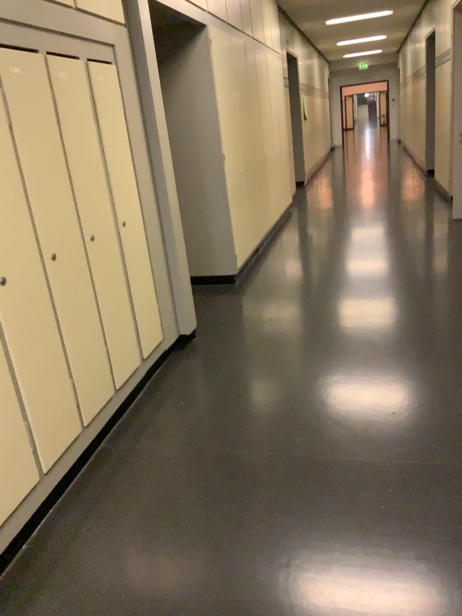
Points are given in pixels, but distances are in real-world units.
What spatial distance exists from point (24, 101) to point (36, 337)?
899mm

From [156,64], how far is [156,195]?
1.76 meters

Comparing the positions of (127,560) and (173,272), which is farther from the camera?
(173,272)

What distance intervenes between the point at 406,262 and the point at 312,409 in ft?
8.34

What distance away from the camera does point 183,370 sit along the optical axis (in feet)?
10.4

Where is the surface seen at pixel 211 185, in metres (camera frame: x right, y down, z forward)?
(-0.16, -1.01, 4.47)

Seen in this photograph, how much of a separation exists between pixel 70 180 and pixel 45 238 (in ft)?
1.07

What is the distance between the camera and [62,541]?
6.30 ft

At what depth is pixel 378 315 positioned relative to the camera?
3602 millimetres

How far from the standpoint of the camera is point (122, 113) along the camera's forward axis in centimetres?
278

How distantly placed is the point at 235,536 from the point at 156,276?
169 centimetres

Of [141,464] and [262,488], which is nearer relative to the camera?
[262,488]

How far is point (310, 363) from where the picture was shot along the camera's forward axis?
3051mm

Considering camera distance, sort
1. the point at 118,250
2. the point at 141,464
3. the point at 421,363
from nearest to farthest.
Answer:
1. the point at 141,464
2. the point at 118,250
3. the point at 421,363

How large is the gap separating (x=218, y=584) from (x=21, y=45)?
207 centimetres

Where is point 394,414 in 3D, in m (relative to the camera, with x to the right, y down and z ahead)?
(0.78, 0.53, 2.44)

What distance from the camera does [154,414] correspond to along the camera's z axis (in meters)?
2.71

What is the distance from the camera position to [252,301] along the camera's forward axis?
4.20 metres

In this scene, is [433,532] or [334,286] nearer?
[433,532]

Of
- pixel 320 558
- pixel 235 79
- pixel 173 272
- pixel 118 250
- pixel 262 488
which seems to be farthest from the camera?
pixel 235 79

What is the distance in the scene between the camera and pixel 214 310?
4109 mm

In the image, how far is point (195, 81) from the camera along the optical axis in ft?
13.9

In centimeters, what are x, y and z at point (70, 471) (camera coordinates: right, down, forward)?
(-71, 76, 229)
